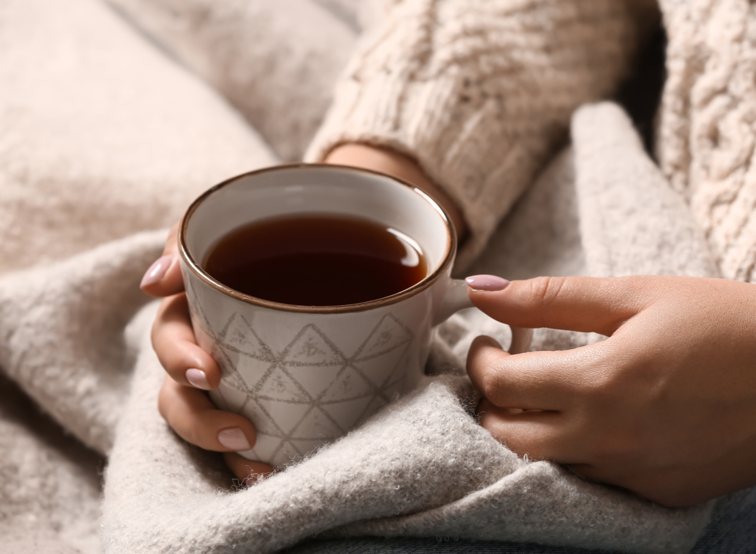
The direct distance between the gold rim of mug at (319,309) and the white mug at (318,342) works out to 1.3 cm.
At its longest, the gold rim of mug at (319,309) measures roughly 8.8 cm.
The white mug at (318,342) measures 10.3 cm across.
